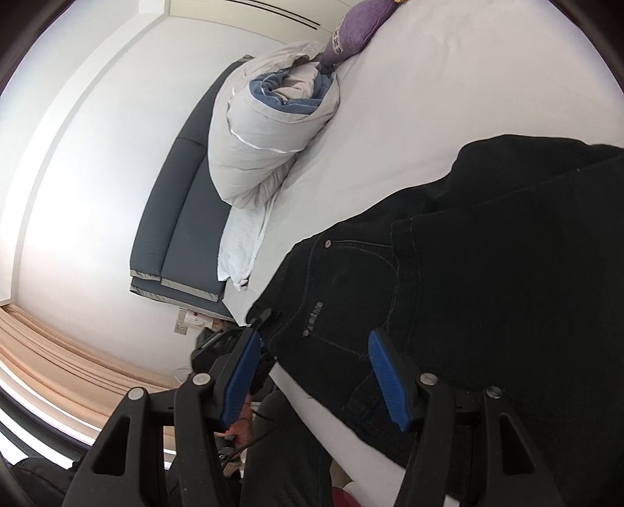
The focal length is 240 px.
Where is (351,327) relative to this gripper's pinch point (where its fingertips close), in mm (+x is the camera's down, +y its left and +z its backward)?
(22, -40, -111)

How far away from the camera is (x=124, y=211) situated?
1.180 meters

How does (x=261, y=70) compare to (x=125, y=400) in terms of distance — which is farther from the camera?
(x=261, y=70)

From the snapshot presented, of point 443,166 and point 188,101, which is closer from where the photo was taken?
point 443,166

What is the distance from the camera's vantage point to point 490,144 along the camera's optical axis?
130mm

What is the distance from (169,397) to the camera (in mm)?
67

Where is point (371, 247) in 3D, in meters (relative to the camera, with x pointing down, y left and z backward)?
(-0.024, -0.062, -0.247)

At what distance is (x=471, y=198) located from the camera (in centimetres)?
14.4

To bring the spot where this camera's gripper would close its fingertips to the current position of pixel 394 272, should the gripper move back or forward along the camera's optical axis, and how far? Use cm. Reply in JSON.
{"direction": "forward", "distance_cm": 8.0}

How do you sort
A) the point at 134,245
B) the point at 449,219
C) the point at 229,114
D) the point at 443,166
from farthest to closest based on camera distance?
the point at 134,245 > the point at 229,114 > the point at 443,166 > the point at 449,219

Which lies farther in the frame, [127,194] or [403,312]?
[127,194]

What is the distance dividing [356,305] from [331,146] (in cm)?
42.5

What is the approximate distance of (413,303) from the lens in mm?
178

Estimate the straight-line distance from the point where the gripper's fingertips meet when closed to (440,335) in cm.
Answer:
9.2

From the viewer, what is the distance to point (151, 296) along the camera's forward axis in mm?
1247

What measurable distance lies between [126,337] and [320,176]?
62.40 inches

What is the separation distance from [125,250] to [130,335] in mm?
563

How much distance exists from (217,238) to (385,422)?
52.53 inches

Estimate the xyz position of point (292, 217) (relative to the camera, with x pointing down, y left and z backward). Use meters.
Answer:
(-0.139, 0.050, -0.610)

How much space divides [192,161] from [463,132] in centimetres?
151.4

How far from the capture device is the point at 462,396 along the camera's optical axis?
6.7 centimetres

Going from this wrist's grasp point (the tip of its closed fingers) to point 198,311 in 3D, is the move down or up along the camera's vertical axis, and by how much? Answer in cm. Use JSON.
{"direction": "down", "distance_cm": 21.8}

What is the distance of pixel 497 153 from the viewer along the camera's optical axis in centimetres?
12.3

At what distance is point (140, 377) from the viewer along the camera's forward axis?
1135 mm

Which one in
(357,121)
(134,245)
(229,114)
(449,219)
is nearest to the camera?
(449,219)

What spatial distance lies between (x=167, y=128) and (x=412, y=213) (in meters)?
1.819

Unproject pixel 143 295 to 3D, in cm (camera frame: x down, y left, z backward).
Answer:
(15.4, 105.0, -122.3)
